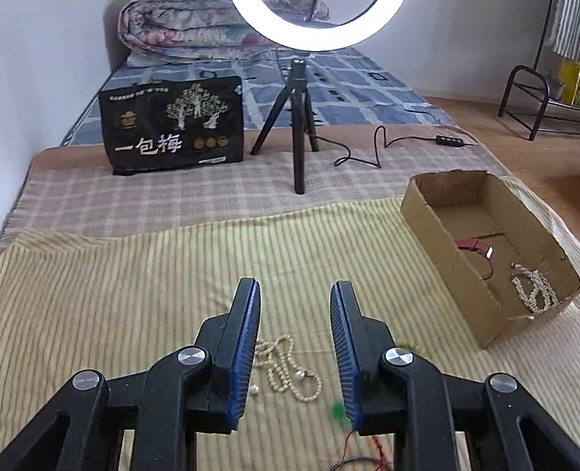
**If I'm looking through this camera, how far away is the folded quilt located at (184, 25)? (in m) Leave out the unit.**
0.976

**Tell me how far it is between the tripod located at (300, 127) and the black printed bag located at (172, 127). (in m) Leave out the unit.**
0.204

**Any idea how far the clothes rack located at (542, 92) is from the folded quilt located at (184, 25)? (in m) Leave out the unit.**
1.982

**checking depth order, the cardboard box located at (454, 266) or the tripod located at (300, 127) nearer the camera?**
cardboard box

